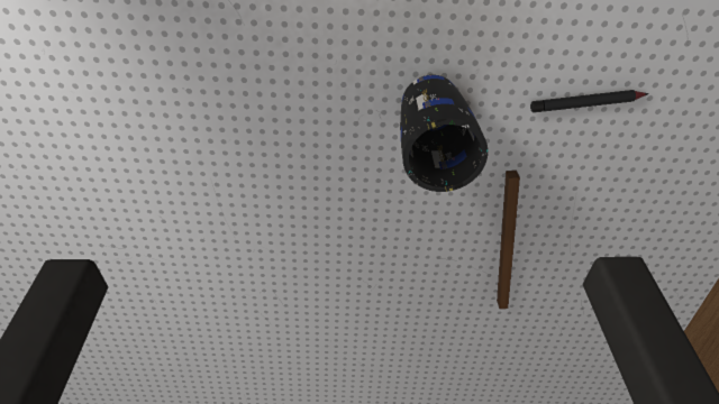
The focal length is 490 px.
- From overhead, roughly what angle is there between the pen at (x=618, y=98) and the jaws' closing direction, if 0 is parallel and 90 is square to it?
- 8 degrees.
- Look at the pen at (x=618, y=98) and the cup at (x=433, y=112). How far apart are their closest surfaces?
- 6.3 cm.
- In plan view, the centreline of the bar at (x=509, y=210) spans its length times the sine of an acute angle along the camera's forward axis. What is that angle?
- 83 degrees.
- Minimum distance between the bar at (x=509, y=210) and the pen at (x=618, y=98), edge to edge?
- 6.5 cm.
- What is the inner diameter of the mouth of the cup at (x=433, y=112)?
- 5.4 cm.
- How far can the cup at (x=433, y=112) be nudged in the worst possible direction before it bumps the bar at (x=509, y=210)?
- 8.2 cm.
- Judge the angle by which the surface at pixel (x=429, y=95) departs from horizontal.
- 87 degrees.
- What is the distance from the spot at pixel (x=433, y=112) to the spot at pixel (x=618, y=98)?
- 19.0 cm.
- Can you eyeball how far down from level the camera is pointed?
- 54 degrees.
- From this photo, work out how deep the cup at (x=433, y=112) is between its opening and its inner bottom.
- 8.9 cm.
